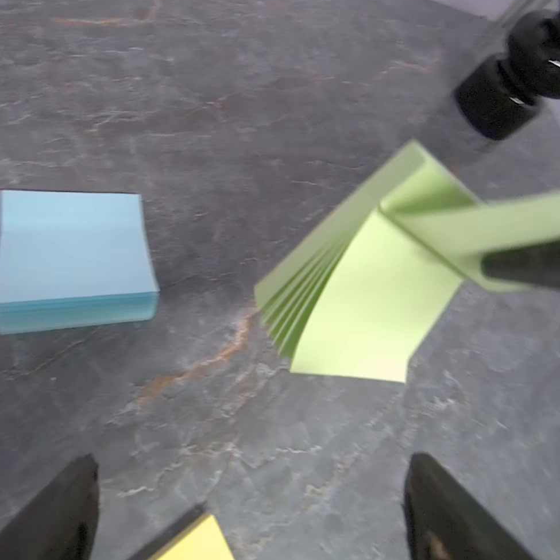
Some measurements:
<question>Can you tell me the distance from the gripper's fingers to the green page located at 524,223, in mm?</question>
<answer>Estimated at 94mm.</answer>
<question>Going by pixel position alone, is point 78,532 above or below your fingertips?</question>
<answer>In the photo, point 78,532 is below the fingertips.</answer>
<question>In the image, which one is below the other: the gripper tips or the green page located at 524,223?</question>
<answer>The gripper tips appear below the green page located at 524,223 in the image.</answer>
